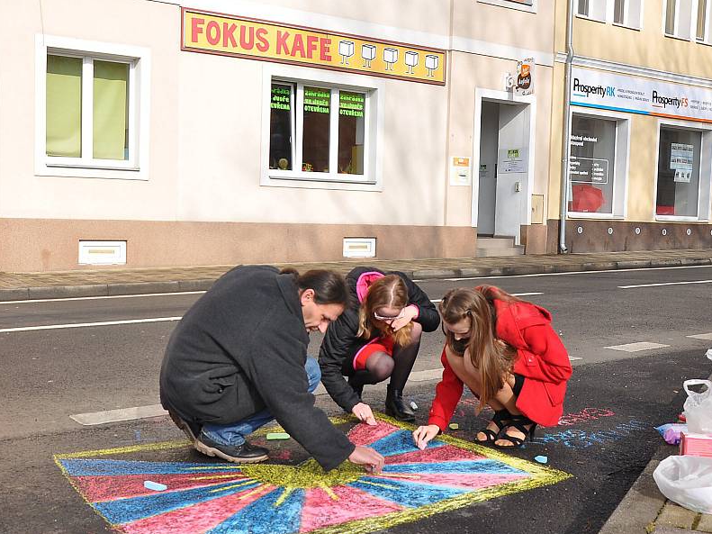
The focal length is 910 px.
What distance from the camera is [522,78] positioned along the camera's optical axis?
19.4 meters

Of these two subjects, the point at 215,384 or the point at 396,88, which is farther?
the point at 396,88

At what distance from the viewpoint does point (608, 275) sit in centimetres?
1656

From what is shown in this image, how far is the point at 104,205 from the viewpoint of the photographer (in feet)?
46.5

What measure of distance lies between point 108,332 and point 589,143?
52.3 ft

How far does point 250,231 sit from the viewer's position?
15775 mm

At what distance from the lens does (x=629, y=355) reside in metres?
8.05

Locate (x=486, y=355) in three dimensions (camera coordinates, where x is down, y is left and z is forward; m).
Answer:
(0.44, -0.66, 4.60)

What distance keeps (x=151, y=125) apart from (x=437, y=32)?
6.62 metres

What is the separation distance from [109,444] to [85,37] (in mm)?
10441

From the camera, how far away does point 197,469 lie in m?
4.47

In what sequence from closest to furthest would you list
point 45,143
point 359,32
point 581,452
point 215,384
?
point 215,384 < point 581,452 < point 45,143 < point 359,32

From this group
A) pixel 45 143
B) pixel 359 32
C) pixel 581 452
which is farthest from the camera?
pixel 359 32

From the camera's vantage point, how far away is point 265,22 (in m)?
15.9

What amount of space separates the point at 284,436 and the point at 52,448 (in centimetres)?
124

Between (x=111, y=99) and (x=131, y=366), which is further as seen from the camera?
(x=111, y=99)

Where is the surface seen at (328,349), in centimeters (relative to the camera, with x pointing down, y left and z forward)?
(46, 16, 512)

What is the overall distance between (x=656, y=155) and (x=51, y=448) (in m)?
20.7

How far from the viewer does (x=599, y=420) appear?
568 centimetres

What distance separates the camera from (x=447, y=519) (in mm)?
3899

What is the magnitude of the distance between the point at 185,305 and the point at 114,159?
4707 mm

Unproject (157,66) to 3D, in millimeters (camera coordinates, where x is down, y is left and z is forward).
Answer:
(-3224, 3195, 14694)

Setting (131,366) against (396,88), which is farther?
(396,88)
